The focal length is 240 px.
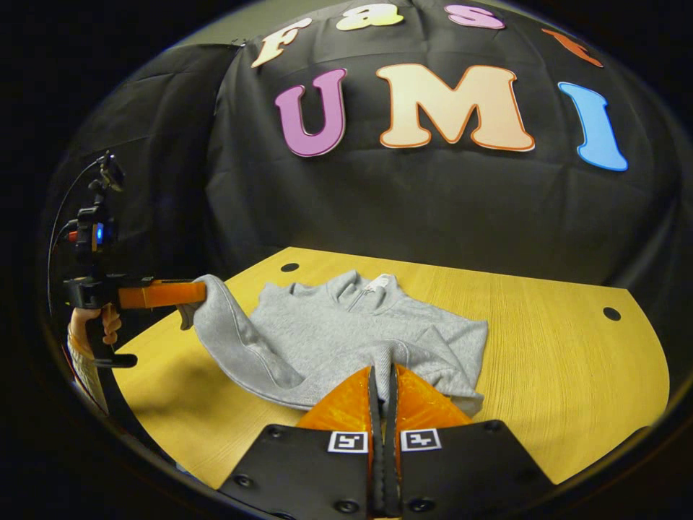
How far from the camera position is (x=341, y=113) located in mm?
505

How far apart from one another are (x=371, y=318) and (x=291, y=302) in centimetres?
17.2

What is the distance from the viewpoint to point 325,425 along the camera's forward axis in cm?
7.2

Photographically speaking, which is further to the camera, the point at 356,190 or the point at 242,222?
the point at 242,222

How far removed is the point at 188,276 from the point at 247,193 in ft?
1.550

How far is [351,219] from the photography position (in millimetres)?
641

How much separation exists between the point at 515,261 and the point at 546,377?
13.84 inches

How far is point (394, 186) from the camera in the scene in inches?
21.20

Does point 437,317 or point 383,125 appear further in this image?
point 383,125

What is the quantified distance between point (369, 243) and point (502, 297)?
38.5cm

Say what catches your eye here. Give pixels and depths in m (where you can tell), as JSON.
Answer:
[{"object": "table", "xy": [569, 361]}, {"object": "garment", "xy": [352, 332], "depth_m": 0.368}]

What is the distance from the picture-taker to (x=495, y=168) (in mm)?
397

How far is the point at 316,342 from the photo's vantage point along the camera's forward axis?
353mm

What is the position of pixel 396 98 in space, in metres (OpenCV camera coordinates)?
(0.101, -0.451, 0.426)

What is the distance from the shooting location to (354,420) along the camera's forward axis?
75 millimetres

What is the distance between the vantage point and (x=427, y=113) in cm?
41.3

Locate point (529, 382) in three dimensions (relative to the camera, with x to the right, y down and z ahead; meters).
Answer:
(0.245, 0.195, 0.201)

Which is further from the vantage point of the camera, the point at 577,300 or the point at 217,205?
the point at 217,205
